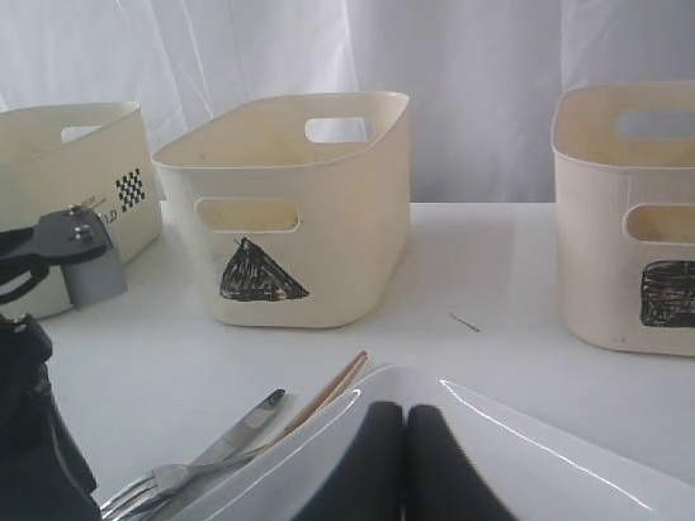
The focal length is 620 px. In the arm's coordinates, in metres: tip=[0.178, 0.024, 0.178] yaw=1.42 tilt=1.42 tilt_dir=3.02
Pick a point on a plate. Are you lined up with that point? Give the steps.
Plate: pixel (596, 508)
Where the gripper would land, going straight down: below the picture
Error right in the picture ≈ 0.079 m
Error up in the picture ≈ 0.143 m
Picture right, in the arm's axes = (cos(yaw), sin(yaw)) = (cos(1.42), sin(1.42)) = (0.150, 0.989)
Picture up, in the arm's axes = (-sin(yaw), cos(yaw)) = (-0.989, 0.150)
Move = error right × picture right + error up × picture up = 0.079 × (0.150, 0.989) + 0.143 × (-0.989, 0.150) = (-0.130, 0.100) m
Goal = tip + move = (0.178, 0.024) + (-0.130, 0.100) = (0.048, 0.124) m
Distance to move = √((-0.130)² + 0.100²) = 0.164 m
Lined up (within 0.02 m)? 0.164 ≥ 0.02, so no
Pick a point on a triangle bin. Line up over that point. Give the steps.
Triangle bin: pixel (298, 209)
Where the gripper would land, going straight down: below the picture
Error right in the picture ≈ -0.085 m
Error up in the picture ≈ 0.335 m
Picture right, in the arm's axes = (cos(yaw), sin(yaw)) = (cos(1.42), sin(1.42)) = (0.150, 0.989)
Picture up, in the arm's axes = (-sin(yaw), cos(yaw)) = (-0.989, 0.150)
Move = error right × picture right + error up × picture up = -0.085 × (0.150, 0.989) + 0.335 × (-0.989, 0.150) = (-0.344, -0.034) m
Goal = tip + move = (0.178, 0.024) + (-0.344, -0.034) = (-0.166, -0.010) m
Distance to move = √((-0.344)² + (-0.034)²) = 0.346 m
Lined up to begin with (within 0.02 m)? 0.346 ≥ 0.02, so no
